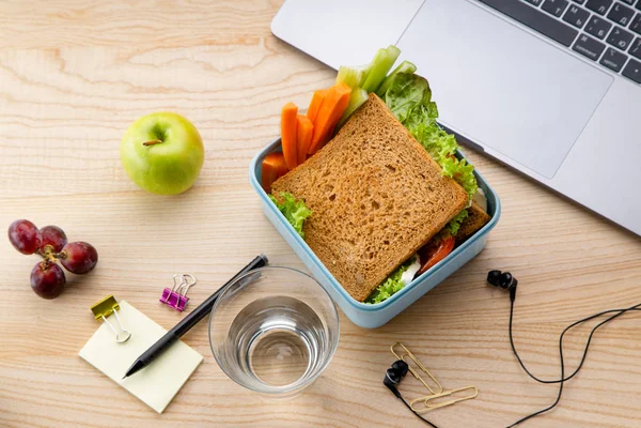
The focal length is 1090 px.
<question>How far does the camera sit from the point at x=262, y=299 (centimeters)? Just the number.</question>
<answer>78.1</answer>
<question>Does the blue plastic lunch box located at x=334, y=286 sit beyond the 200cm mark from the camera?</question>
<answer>No.</answer>
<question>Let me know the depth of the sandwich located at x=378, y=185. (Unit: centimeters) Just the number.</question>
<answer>77.6</answer>
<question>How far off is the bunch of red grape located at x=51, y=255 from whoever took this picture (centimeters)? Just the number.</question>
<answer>79.0</answer>
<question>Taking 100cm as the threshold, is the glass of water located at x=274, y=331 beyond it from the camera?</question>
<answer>No.</answer>
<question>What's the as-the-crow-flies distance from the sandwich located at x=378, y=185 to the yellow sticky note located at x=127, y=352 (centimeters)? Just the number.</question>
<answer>21.8</answer>
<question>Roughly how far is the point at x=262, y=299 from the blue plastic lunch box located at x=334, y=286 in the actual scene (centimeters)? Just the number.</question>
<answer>6.3</answer>
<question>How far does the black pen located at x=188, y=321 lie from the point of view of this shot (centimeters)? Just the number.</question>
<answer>78.6</answer>
